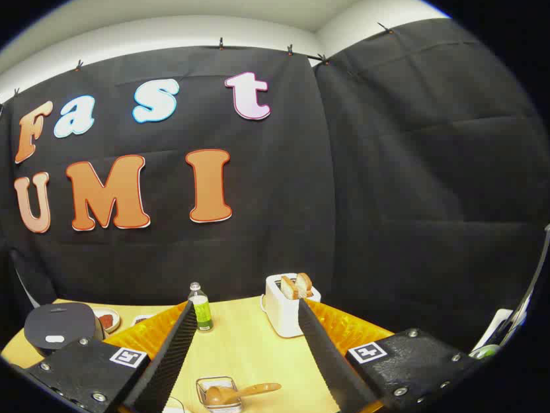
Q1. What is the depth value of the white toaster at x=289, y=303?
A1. That's 19.9 inches.

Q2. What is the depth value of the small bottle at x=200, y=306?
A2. That's 21.0 inches.

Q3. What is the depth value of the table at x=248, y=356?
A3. That's 17.5 inches.

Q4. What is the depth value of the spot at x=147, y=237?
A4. That's 27.6 inches.

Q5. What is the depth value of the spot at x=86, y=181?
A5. That's 22.7 inches.

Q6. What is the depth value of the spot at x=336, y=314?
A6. That's 4.5 inches.

